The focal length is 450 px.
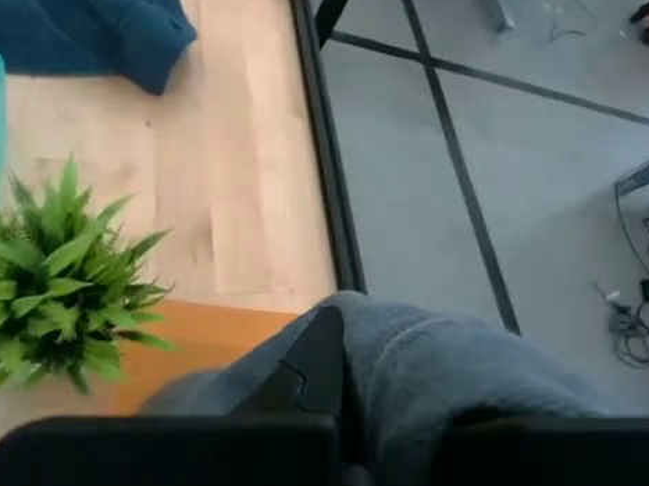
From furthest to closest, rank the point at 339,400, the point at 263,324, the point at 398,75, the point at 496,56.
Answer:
the point at 496,56, the point at 398,75, the point at 263,324, the point at 339,400

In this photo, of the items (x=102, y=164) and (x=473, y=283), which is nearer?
(x=102, y=164)

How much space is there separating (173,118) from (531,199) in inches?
76.04

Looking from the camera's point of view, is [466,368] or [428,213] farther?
[428,213]

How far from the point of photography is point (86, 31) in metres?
0.383

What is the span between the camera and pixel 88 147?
37.3 centimetres

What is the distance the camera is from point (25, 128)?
35.7cm

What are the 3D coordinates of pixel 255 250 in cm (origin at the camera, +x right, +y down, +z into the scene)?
(-6.2, 0.7, 39.7)

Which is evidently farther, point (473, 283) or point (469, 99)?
point (469, 99)

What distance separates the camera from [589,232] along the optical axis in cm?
209.8

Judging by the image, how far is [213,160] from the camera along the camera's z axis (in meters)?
0.420

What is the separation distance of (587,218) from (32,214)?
236.8 cm

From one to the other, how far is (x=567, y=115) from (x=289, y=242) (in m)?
2.570

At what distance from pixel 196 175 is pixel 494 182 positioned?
1.792 m

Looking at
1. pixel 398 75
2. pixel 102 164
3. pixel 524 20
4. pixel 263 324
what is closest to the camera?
pixel 263 324

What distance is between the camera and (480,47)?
2.436 meters

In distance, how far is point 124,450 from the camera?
0.109 ft

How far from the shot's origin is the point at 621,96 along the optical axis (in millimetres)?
2866

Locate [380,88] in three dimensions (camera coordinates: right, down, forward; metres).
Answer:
(0.234, -0.661, 1.932)

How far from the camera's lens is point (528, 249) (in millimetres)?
1872

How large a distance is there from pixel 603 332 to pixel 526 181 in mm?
712

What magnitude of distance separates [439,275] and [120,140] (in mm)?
1370

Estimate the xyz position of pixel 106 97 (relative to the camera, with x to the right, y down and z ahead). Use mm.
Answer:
(-201, -134, 401)
